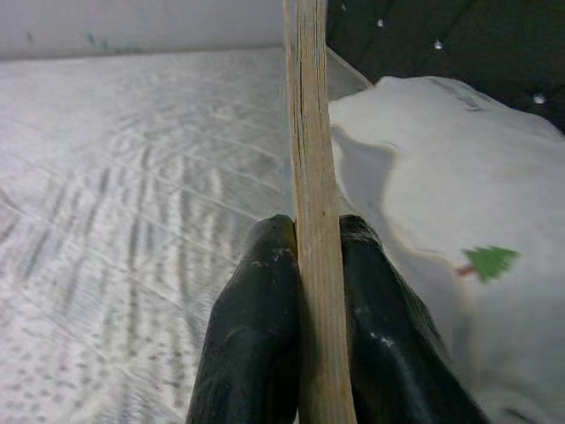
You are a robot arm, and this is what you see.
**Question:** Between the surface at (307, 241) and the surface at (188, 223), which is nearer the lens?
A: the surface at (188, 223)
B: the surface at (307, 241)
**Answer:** B: the surface at (307, 241)

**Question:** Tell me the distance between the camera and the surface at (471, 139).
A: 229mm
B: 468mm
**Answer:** B: 468mm

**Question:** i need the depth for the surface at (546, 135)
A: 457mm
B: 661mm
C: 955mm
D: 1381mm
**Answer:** A: 457mm

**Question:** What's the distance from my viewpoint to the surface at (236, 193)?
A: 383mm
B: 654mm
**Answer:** B: 654mm

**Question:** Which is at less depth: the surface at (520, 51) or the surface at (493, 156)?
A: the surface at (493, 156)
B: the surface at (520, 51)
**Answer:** A: the surface at (493, 156)

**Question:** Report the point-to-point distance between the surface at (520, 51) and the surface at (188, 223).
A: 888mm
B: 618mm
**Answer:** B: 618mm

